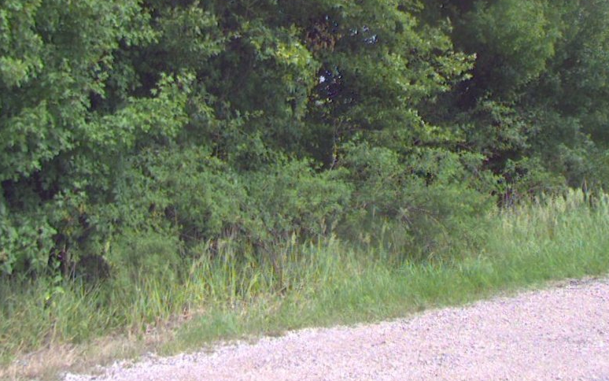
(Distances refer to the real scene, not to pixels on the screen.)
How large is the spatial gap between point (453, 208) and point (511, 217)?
7.92ft

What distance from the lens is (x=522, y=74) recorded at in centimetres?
1285

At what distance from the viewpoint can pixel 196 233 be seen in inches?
342

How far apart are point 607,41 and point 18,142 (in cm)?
1082

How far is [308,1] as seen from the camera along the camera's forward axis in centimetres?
964

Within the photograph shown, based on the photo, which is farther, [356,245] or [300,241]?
[356,245]

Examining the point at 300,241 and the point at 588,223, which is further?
the point at 588,223

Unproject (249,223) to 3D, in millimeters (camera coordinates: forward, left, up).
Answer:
(7942, 571, -320)

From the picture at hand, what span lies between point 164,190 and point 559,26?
7.87m

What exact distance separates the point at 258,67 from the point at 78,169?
2915 mm

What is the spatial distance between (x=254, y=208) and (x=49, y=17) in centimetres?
357

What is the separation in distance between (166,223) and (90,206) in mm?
1292

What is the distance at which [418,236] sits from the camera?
10059mm

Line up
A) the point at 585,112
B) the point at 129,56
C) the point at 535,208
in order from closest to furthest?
the point at 129,56 → the point at 535,208 → the point at 585,112

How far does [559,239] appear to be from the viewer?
11.3 meters

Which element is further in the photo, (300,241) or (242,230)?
(300,241)

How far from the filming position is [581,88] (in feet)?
43.7

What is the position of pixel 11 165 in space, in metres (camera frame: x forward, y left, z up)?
(5.88, 2.30, 0.18)

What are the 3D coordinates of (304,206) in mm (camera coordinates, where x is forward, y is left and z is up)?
(8782, 16, -166)

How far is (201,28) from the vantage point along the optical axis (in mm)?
8246

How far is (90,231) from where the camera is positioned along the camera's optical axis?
7.69m

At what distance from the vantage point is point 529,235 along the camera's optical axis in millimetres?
10648

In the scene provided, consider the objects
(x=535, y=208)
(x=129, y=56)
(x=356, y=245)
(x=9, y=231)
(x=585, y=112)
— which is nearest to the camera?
(x=9, y=231)
